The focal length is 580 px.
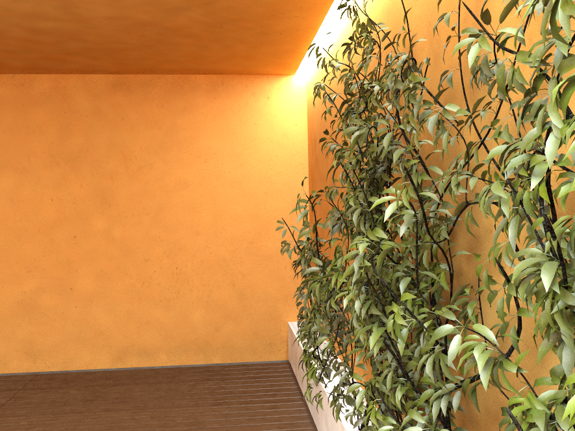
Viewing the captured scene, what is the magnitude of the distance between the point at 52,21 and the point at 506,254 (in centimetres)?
381

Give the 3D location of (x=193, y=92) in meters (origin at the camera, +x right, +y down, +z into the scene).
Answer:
(-0.98, -1.27, 5.93)

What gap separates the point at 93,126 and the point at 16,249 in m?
1.46

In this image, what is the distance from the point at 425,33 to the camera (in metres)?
2.48

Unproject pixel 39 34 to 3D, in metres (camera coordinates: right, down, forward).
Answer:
(-1.93, -1.41, 4.44)

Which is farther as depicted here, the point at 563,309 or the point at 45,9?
the point at 45,9

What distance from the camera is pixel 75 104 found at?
19.0 feet

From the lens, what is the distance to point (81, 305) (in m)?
5.85

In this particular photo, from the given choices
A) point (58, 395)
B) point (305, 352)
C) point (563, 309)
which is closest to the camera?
point (563, 309)

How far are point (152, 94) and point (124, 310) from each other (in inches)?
88.0

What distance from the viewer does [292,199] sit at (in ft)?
19.9

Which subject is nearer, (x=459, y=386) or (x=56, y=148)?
(x=459, y=386)

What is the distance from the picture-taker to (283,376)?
17.9ft

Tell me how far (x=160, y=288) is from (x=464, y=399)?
13.9 feet

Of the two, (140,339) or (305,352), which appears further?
(140,339)

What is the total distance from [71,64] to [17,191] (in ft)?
4.62

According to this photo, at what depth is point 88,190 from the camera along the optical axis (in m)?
5.83

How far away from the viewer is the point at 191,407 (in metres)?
4.67

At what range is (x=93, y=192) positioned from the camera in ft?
19.2

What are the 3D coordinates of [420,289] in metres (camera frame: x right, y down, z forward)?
(0.39, 0.22, 1.71)

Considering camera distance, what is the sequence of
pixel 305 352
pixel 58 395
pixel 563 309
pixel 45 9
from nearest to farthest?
1. pixel 563 309
2. pixel 305 352
3. pixel 45 9
4. pixel 58 395

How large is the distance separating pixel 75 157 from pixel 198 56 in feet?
5.58

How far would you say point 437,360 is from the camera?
1536 millimetres
